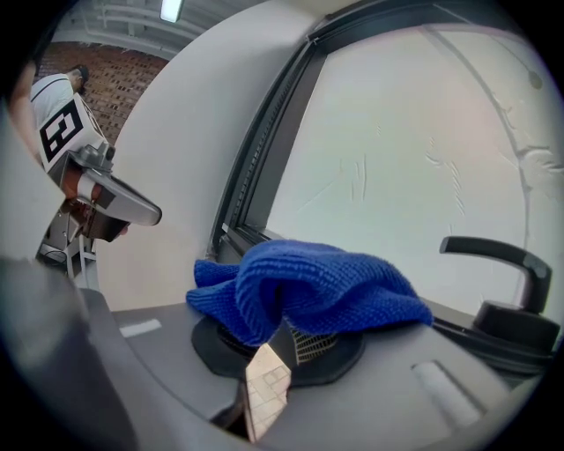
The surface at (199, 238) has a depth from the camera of 0.30 m.
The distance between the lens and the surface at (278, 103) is 0.24 m.
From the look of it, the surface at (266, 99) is 0.28 m from the camera.
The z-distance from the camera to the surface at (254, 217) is 0.28 m.
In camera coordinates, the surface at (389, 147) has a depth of 0.14 m.
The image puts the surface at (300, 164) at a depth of 0.26 m.
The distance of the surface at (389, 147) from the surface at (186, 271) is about 0.48 m.
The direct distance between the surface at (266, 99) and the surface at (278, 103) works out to 0.08 m.
